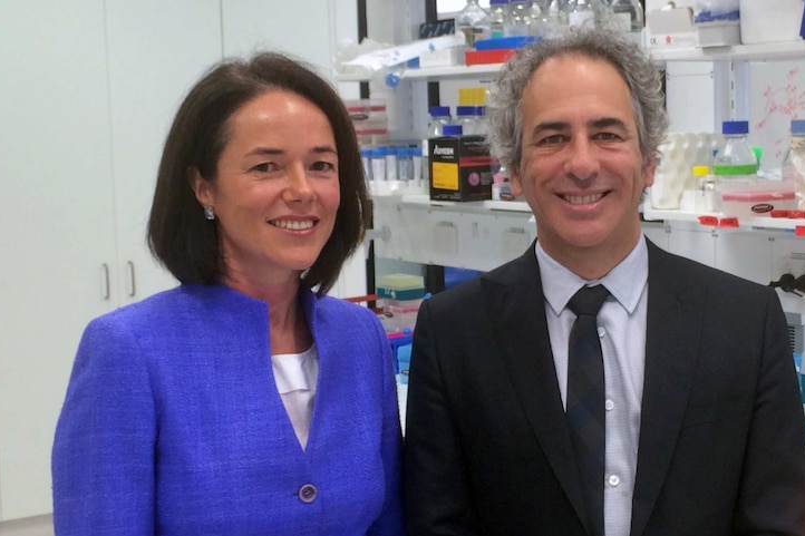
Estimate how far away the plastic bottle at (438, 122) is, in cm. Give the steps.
Edge pixels: (439, 105), (439, 136)
True span ≈ 9.2 cm
Apparent span = 136 − 105 = 31 px
Focal length ≈ 1070 px
Depth = focal length × true span / apparent span = 1070 × 9.2 / 31 = 317.5 cm
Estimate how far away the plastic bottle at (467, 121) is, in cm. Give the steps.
Edge pixels: (469, 105), (469, 134)
True span ≈ 8.3 cm
Apparent span = 134 − 105 = 29 px
Depth = focal length × true span / apparent span = 1070 × 8.3 / 29 = 306.2 cm
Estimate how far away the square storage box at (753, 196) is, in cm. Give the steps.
Edge pixels: (719, 201), (795, 194)
True span ≈ 16.3 cm
Apparent span = √((795 − 719)² + (201 − 194)²) = 76 px
Depth = focal length × true span / apparent span = 1070 × 16.3 / 76 = 229.5 cm
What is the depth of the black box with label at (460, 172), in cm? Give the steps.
Edge pixels: (460, 135), (460, 202)
True span ≈ 18.1 cm
Apparent span = 202 − 135 = 67 px
Depth = focal length × true span / apparent span = 1070 × 18.1 / 67 = 289.1 cm
